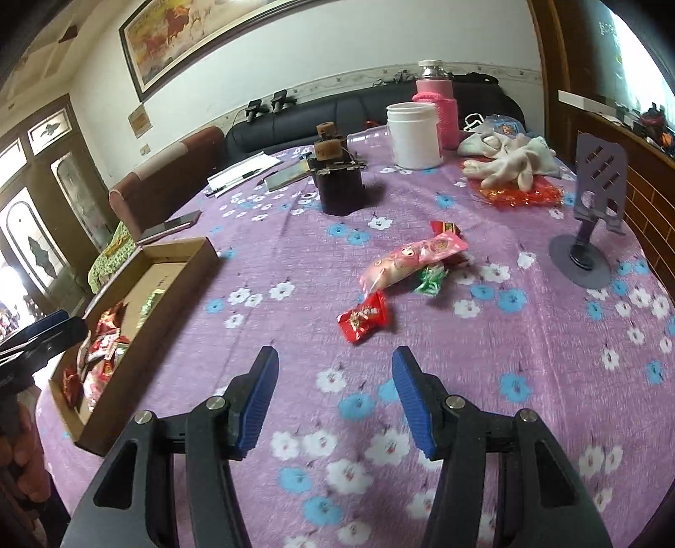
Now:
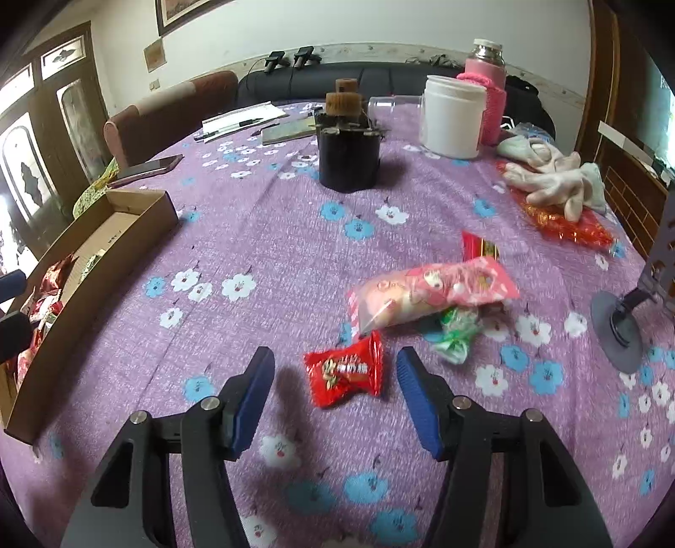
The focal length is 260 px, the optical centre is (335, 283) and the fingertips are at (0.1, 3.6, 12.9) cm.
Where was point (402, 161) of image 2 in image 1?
[381, 183]
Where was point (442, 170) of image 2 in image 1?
[412, 182]
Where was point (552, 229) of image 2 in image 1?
[504, 201]
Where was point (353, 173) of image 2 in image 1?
[346, 199]
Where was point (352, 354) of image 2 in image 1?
[366, 305]
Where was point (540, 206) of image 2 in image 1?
[494, 187]
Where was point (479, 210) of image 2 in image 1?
[441, 203]
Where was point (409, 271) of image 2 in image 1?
[392, 252]
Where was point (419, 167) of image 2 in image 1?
[394, 185]
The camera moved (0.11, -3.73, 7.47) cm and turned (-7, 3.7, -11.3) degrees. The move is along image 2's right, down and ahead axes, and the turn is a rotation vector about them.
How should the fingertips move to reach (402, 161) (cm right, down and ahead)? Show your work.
In image 1: (381, 183)
Lens distortion: too large to triangulate
Depth by eye ≈ 25.2 cm
Right of the camera ≈ 7.2 cm
Down from the camera ≈ -13.2 cm
From the fingertips = (right, down, depth) − fingertips = (7.2, -13.2, 25.2) − (0.1, 3.6, 12.9) = (7.1, -16.8, 12.3) cm
Would the fingertips close on that exact spot? no
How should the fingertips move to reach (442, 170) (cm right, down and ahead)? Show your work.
In image 1: (412, 182)
Lens distortion: too large to triangulate
Depth by eye ≈ 22.6 cm
Right of the camera ≈ 10.7 cm
Down from the camera ≈ -11.2 cm
From the fingertips = (right, down, depth) − fingertips = (10.7, -11.2, 22.6) − (0.1, 3.6, 12.9) = (10.6, -14.8, 9.7) cm
Would the fingertips close on that exact spot? no
